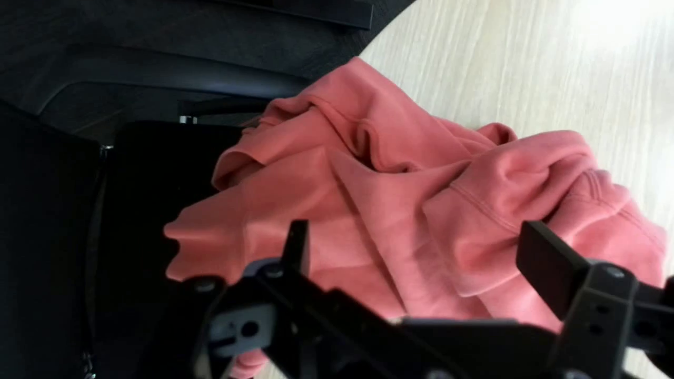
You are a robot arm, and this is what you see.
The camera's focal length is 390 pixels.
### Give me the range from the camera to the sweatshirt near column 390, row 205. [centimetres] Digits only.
29.9

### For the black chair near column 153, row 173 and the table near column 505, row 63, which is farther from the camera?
black chair

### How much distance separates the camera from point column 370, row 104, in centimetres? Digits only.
33.2

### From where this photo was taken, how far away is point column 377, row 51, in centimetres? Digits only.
38.6

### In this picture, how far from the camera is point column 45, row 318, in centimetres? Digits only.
47.7

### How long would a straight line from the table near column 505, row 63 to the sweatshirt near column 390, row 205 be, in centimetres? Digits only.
22.8

